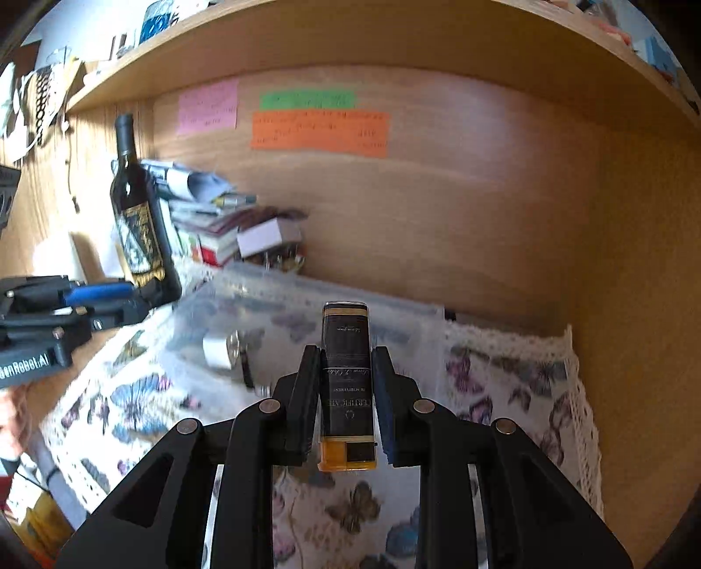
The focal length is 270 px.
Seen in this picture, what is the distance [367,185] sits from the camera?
1.140ft

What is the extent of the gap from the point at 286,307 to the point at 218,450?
1.004 ft

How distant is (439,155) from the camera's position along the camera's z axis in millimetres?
296

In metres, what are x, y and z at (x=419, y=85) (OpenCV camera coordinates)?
(0.092, -0.251, 0.250)

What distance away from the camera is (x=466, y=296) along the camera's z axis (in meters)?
0.39

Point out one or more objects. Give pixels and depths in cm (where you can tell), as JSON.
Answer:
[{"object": "dark wine bottle", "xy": [139, 219], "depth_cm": 26.5}, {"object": "butterfly-print cloth", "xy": [503, 386], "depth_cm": 26.3}, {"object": "clear plastic box", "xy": [406, 314]}]

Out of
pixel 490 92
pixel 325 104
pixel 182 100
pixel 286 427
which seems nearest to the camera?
pixel 286 427

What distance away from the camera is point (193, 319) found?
0.32 m

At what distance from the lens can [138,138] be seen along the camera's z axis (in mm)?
344

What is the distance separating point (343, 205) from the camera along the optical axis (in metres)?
0.37

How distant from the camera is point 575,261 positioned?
288 millimetres

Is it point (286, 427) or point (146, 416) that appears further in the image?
point (146, 416)

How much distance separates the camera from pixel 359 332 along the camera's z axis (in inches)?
4.73

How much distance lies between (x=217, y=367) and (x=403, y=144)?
34.7 centimetres

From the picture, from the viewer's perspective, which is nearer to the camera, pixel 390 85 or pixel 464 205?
pixel 390 85

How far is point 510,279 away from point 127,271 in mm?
605

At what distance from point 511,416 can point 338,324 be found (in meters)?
0.24

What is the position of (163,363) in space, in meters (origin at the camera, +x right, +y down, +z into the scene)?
(-0.213, 0.086, 0.255)
